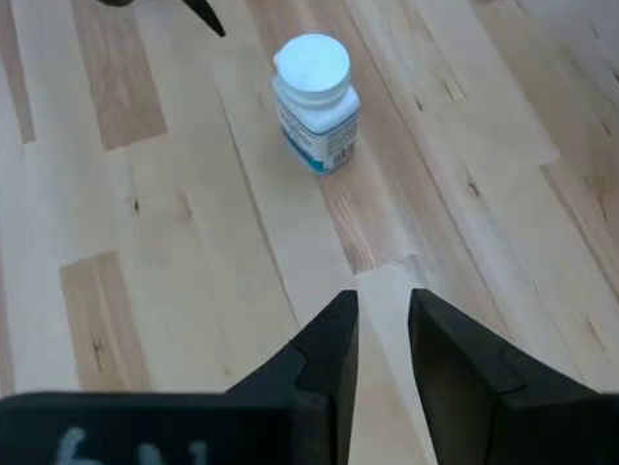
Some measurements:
So how far is point (507, 287) from the bottle at pixel (313, 101)? Report lengths in cm.
=> 16.8cm.
Point (42, 71) and the bottle at pixel (313, 101): which one is nearer to the camera?
=> The bottle at pixel (313, 101).
Would you say point (453, 67) is behind point (187, 384), depth-wise, from the camera's view? True or false?
=> True.
what depth is point (172, 355) at
Report lengths in cm.
=> 26.6cm.
What is the depth value of point (475, 417)? Report lengths in cm.
=> 6.8cm.
How far is point (15, 267) from me, looking through this camera? Report lengths in cm.
=> 29.0cm.
the depth at point (507, 287)? Report lengths in cm.
=> 26.6cm.
In three-dimensional space, how far apart are point (453, 67) and point (187, 384)? Report lengths in cm.
=> 29.4cm.
